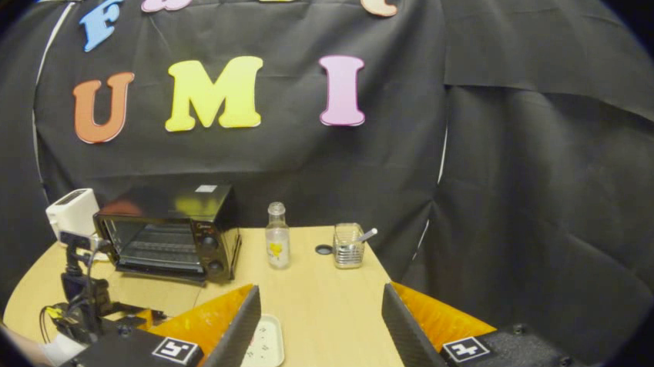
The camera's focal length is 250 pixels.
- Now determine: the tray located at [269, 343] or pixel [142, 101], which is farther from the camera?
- pixel [142, 101]
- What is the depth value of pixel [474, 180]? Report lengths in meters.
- 0.809 meters
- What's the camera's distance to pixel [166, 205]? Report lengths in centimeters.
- 48.6 centimeters
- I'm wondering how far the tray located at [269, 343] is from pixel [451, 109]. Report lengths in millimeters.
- 1082 millimeters
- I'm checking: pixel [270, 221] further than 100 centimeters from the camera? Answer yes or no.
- no
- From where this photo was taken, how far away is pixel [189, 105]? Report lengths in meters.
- 0.736 meters
